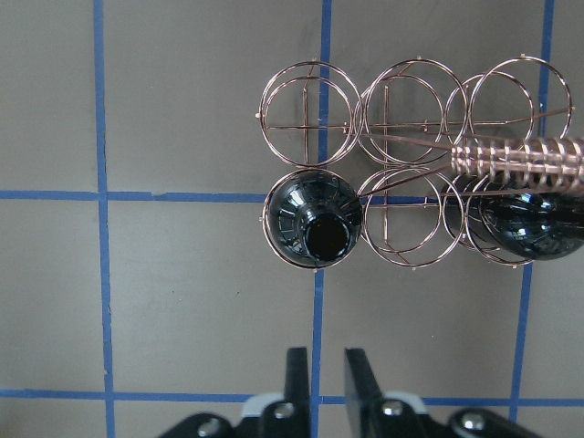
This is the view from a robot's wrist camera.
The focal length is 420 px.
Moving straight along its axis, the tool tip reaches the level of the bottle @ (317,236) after 6 cm.
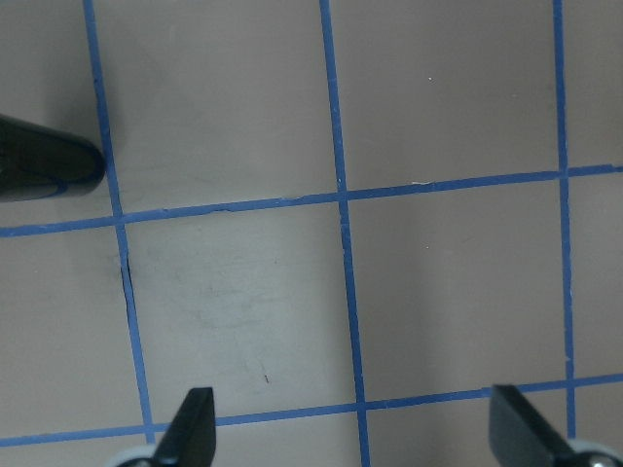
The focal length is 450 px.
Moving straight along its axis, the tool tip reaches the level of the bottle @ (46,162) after 23 cm.
